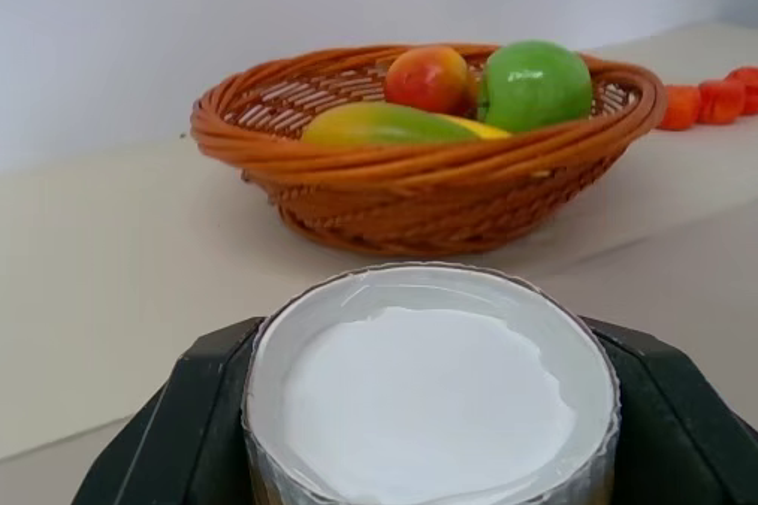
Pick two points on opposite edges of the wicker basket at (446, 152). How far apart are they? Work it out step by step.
Actual span ≈ 22.3 cm
Endpoints: (196, 141), (614, 161)
Span in the image = √((614 − 196)² + (161 − 141)²) = 418 px
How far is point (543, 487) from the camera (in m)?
0.066
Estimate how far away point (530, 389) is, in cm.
8.0
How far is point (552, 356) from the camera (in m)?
0.084
